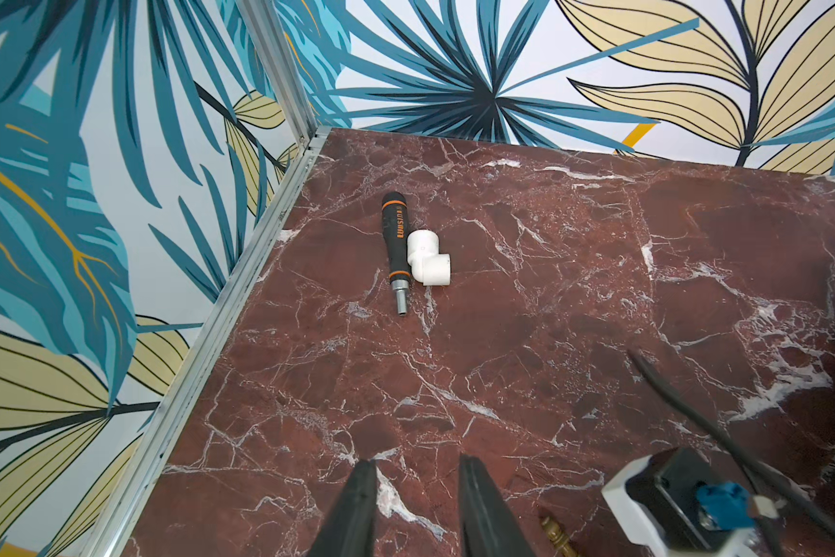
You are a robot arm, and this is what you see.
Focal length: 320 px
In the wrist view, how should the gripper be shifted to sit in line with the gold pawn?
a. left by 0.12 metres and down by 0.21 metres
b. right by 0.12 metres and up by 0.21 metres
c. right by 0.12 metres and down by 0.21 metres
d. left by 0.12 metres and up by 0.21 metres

c

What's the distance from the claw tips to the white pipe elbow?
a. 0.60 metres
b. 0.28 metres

b

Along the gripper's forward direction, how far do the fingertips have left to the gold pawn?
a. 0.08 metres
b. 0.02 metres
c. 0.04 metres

a

